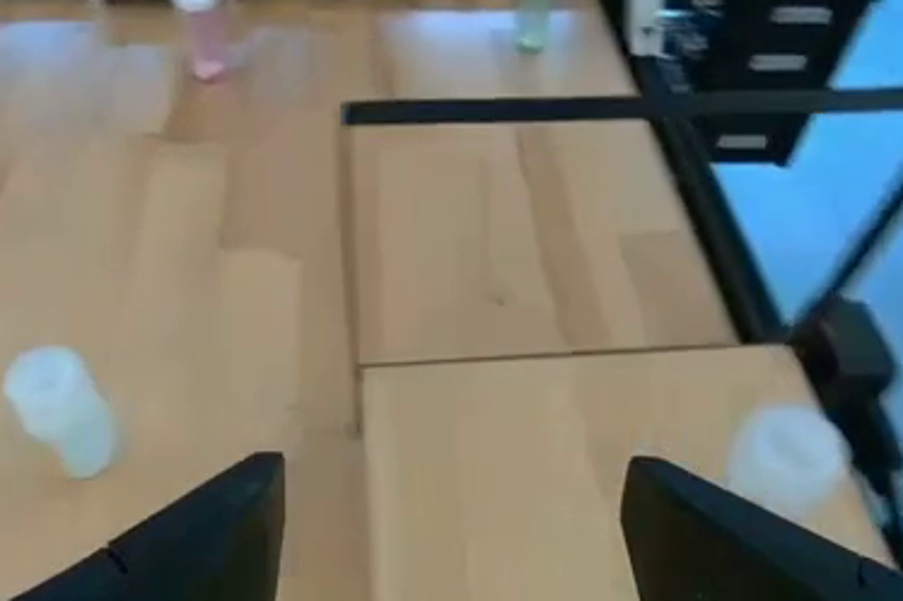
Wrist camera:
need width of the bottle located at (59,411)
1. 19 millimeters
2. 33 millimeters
2
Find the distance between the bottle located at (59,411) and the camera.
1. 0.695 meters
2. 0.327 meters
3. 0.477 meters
2
